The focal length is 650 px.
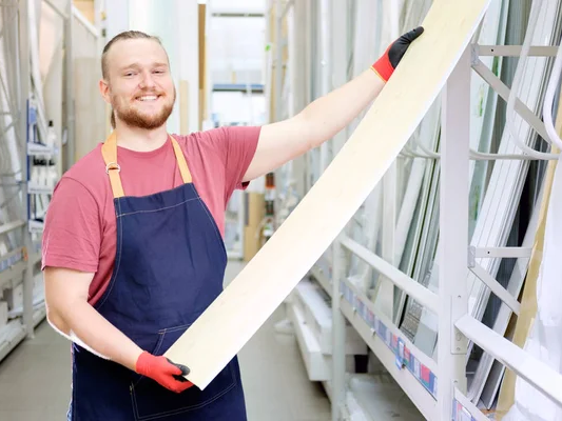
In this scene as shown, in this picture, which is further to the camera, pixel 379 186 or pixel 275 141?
pixel 379 186

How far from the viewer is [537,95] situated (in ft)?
5.49

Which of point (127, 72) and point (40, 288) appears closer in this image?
point (127, 72)

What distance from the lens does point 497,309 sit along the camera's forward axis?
6.37 ft

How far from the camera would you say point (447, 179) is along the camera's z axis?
1581 millimetres

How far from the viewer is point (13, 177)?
5.07 m

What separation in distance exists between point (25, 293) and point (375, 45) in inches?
139

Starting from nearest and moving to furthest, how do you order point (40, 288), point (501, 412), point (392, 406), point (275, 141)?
point (501, 412)
point (275, 141)
point (392, 406)
point (40, 288)

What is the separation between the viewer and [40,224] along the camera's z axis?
16.7ft

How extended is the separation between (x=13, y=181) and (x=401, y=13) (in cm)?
360

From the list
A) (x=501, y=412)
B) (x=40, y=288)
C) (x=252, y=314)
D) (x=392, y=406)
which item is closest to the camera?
(x=252, y=314)

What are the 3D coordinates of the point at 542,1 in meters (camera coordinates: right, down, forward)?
(0.63, -0.50, 1.56)

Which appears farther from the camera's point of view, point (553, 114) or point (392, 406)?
point (392, 406)

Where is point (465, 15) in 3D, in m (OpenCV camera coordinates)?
(0.37, -0.39, 1.31)

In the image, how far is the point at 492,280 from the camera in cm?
161

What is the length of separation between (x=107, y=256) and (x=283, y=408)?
90.9 inches

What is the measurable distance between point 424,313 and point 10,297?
157 inches

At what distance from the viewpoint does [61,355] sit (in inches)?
186

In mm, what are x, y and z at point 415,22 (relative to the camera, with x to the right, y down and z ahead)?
(502, -700, 2415)

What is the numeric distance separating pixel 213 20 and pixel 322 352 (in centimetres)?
688

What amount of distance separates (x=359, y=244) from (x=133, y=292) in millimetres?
1518

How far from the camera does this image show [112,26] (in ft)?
8.92

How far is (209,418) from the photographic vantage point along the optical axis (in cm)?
179
